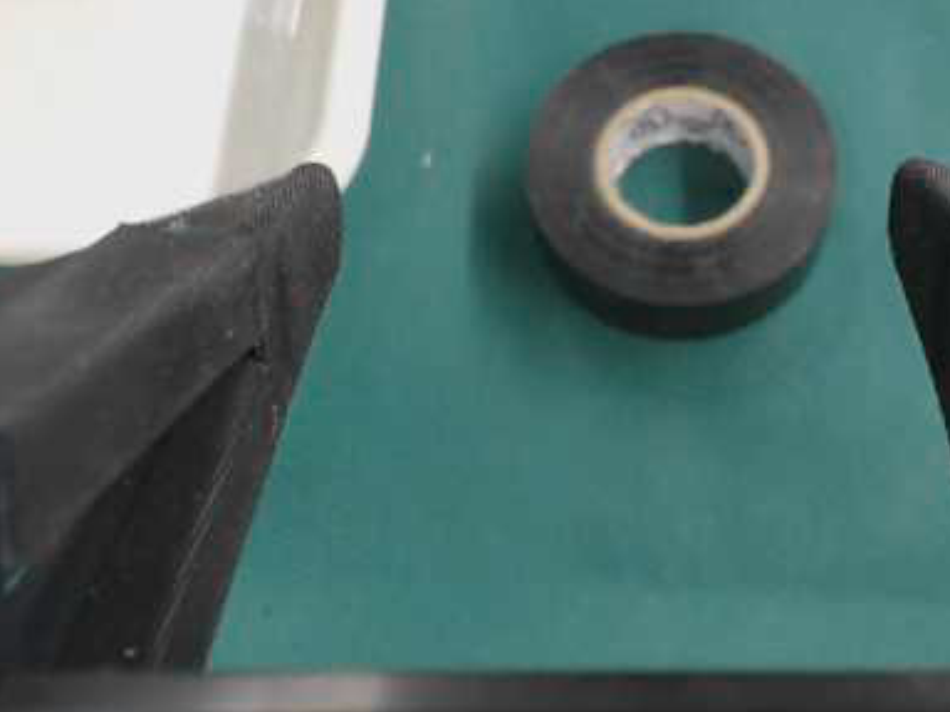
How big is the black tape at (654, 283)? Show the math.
True span ≈ 6.4 cm
Edge pixels: (528, 185), (832, 185)
Span in pixels = 832 - 528 = 304 px
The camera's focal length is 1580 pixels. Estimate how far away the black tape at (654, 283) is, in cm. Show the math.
Depth = focal length * true span / span in pixels = 1580 * 6.4 / 304 = 33.3 cm
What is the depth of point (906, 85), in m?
0.37
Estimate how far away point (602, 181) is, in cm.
33.4
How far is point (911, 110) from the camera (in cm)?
36.2
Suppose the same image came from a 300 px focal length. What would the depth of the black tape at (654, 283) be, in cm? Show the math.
Depth = focal length * true span / span in pixels = 300 * 6.4 / 304 = 6.3 cm
